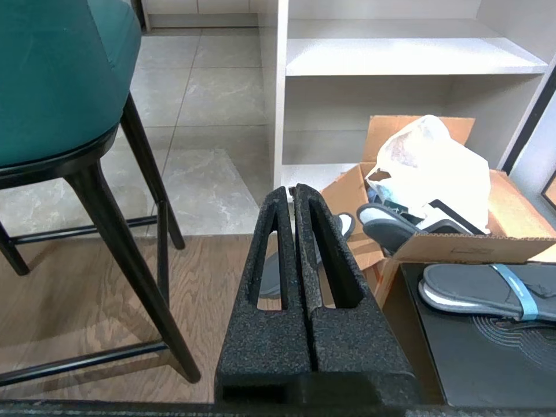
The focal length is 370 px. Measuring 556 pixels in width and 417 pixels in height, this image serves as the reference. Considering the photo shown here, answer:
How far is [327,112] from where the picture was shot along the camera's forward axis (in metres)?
1.157

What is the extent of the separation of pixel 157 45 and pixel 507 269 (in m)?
2.030

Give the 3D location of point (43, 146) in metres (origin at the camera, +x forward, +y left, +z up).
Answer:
(0.339, 0.219, 0.057)

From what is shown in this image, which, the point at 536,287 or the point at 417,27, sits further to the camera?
the point at 417,27

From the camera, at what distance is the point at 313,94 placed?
1119mm

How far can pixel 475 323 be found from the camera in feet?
1.805

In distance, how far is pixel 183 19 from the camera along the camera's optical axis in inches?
86.97

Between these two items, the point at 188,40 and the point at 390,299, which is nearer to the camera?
the point at 390,299

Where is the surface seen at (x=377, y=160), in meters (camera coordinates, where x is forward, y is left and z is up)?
(0.796, -0.211, 0.100)

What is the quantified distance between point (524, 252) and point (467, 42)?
50.8 centimetres

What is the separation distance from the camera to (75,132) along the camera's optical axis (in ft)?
1.151

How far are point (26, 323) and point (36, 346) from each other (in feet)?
0.236

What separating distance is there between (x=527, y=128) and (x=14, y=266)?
122.4 centimetres

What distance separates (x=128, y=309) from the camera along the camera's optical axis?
2.709 ft

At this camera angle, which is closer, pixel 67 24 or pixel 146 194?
pixel 67 24

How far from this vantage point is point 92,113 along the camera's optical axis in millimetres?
354

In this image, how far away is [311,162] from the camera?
1082 mm
